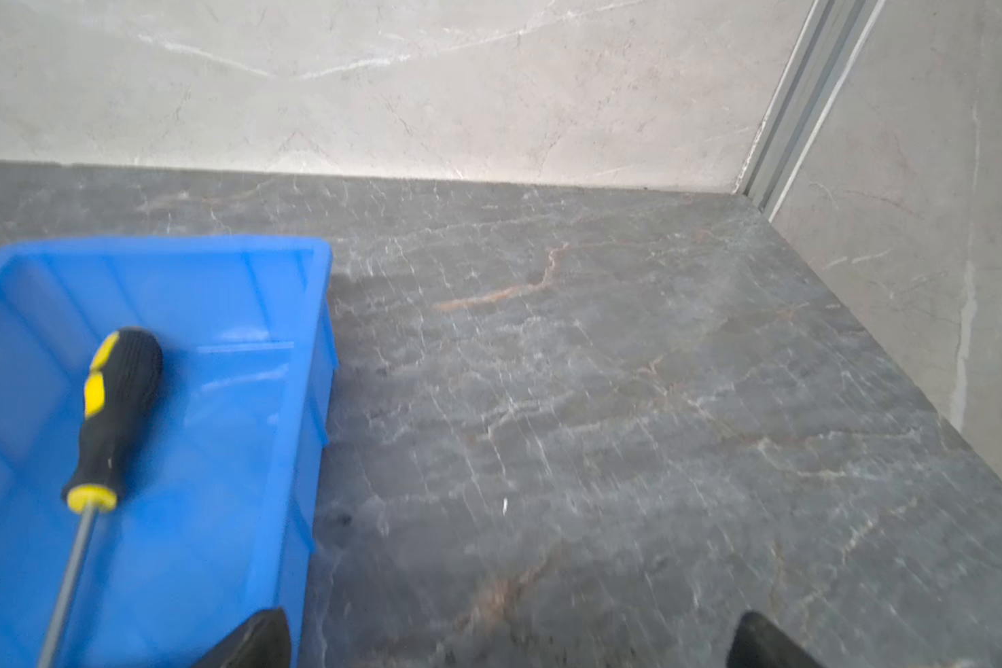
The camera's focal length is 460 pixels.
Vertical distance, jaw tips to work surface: 0.081 m
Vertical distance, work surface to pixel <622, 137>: 0.033 m
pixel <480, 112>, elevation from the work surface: 0.045 m
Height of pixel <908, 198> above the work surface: 0.052 m
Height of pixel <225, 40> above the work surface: 0.079 m
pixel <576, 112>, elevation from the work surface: 0.051 m
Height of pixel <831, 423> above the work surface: 0.000 m
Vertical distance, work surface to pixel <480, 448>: 0.000 m
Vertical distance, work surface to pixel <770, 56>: 0.102 m
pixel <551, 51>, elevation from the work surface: 0.092 m
